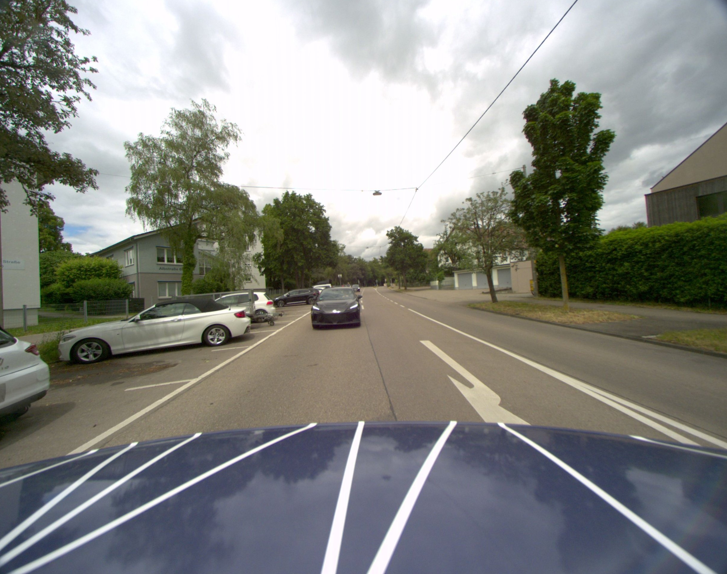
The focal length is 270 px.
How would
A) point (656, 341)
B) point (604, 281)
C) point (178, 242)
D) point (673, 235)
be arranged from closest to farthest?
1. point (656, 341)
2. point (673, 235)
3. point (604, 281)
4. point (178, 242)

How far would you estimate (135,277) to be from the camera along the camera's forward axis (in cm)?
2557

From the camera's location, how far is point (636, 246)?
11.0 metres

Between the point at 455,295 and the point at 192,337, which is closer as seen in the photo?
the point at 192,337

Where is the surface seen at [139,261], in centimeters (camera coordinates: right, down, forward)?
(-2052, -234, 2490)

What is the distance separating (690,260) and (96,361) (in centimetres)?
1791

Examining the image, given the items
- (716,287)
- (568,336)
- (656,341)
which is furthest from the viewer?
(716,287)

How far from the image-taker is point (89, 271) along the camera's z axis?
79.2 feet

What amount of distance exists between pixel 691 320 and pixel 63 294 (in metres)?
42.6

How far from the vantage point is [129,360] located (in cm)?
726

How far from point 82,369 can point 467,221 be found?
14731mm

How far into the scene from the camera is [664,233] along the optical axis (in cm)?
1012

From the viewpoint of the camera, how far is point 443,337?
819 cm

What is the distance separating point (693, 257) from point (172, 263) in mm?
35155

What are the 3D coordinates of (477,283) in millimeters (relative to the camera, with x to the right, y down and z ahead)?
(13950, -416, 33276)

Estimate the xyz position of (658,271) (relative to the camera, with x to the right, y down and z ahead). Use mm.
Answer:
(11139, -595, 10307)

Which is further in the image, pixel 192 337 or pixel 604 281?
pixel 604 281

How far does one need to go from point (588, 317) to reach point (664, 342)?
11.5ft

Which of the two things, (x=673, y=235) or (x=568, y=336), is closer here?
(x=568, y=336)

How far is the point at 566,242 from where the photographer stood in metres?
9.38

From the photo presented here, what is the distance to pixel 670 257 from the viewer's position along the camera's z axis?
9829 millimetres

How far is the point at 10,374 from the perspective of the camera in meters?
3.12

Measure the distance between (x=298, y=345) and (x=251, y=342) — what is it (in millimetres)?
1861
